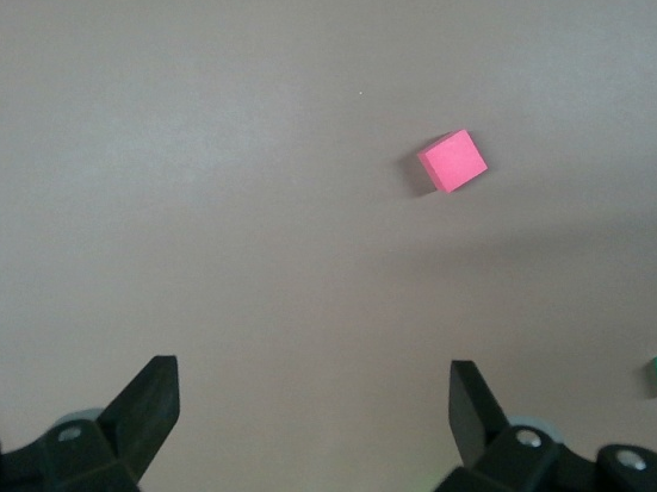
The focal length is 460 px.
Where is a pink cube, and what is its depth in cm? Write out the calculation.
Position in the image: (452, 161)
Endpoints: (429, 175), (476, 147)
Apparent size = sqrt((476 - 429)**2 + (175 - 147)**2) = 55 px
Actual size ~ 6.8 cm
Depth = focal length * actual size / apparent size = 460 * 6.8 / 55 = 56.9 cm
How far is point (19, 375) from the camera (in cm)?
67.4
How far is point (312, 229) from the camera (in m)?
0.650
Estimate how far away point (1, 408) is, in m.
0.680
